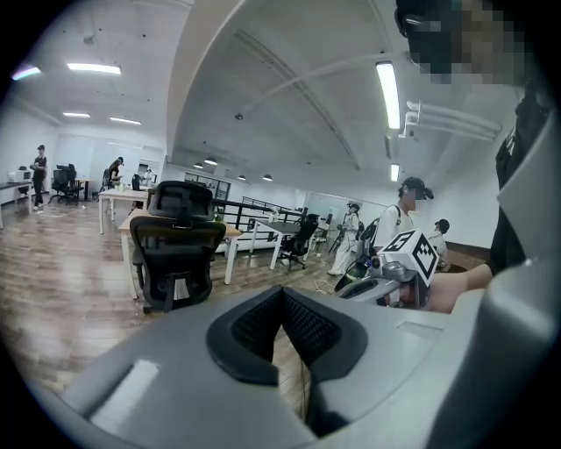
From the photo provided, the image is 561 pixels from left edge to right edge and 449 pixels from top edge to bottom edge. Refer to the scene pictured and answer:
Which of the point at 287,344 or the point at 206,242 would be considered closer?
the point at 206,242

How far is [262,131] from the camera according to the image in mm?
3840

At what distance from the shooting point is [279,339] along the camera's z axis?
104.3cm

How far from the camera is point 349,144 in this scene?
3.392m

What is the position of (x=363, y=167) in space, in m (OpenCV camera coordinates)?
(3.290, -2.231, 4.537)

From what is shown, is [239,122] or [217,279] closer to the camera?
[217,279]

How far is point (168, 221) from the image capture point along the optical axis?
20.38 inches

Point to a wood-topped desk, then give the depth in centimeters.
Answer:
[230,232], 146.9 centimeters

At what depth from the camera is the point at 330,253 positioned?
4.211 meters

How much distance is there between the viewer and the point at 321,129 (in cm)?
312.1

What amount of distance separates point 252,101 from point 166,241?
3.534m

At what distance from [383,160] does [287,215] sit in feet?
12.156

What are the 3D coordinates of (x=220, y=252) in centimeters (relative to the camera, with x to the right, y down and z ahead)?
(-116.2, 56.3, 240.7)

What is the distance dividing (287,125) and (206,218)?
3913 millimetres

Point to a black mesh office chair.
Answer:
[174,245]

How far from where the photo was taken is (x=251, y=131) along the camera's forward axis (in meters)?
3.985

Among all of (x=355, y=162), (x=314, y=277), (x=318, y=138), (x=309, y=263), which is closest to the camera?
(x=314, y=277)

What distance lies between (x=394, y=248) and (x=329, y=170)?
6.024 meters

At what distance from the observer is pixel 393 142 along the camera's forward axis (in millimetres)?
1727
